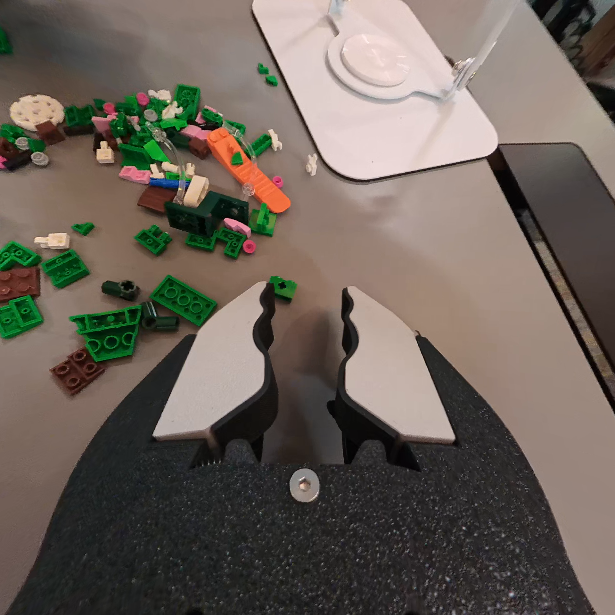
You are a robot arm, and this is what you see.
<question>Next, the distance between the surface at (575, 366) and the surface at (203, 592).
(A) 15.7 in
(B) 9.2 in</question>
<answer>(B) 9.2 in</answer>
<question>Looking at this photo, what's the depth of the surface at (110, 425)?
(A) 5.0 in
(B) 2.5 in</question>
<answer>(B) 2.5 in</answer>
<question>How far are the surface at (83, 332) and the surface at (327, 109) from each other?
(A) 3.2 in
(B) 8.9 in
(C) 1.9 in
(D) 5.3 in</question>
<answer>(B) 8.9 in</answer>
